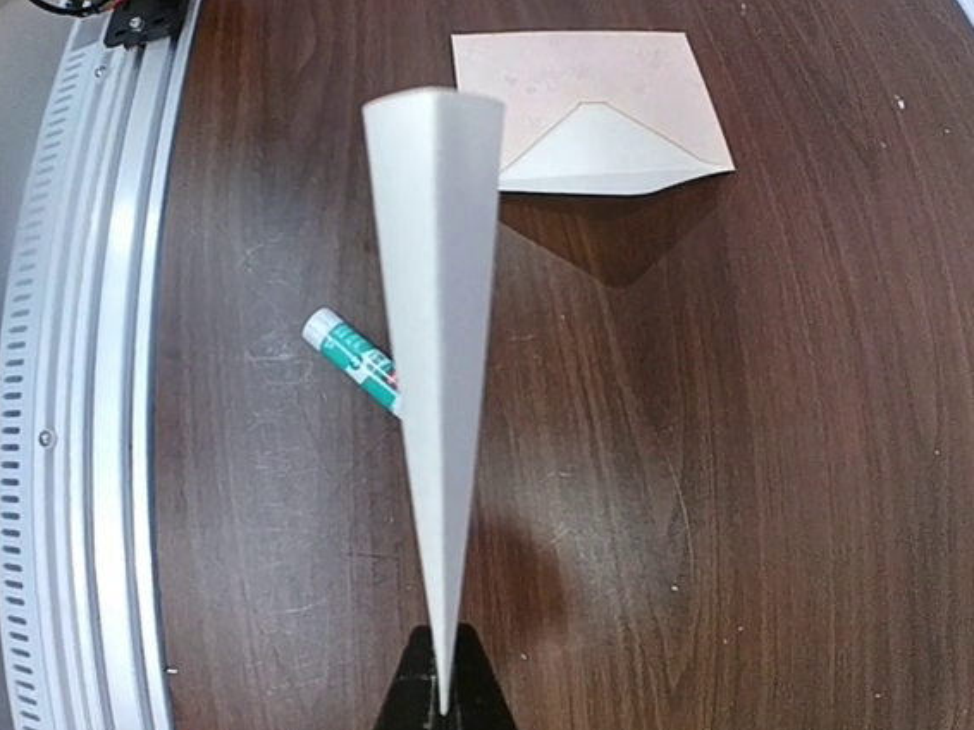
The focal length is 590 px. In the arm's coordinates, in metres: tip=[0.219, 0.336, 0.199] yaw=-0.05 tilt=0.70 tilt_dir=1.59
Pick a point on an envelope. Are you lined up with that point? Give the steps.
Envelope: pixel (613, 117)
Spot straight below the gripper: (466, 559)
Gap right in the image ≈ 0.097 m
Gap up in the image ≈ 0.243 m
Image right, in the arm's axes = (cos(yaw), sin(yaw)) = (cos(-0.05), sin(-0.05)) = (0.999, -0.050)
Image up, in the arm's axes = (-sin(yaw), cos(yaw)) = (0.050, 0.999)
Move = gap right × image right + gap up × image up = 0.097 × (0.999, -0.050) + 0.243 × (0.050, 0.999) = (0.109, 0.238) m
Target = tip + move = (0.219, 0.336) + (0.109, 0.238) = (0.328, 0.574) m
Length of the move = √(0.109² + 0.238²) = 0.262 m
Lined up (within 0.02 m)? 0.262 ≥ 0.02, so no
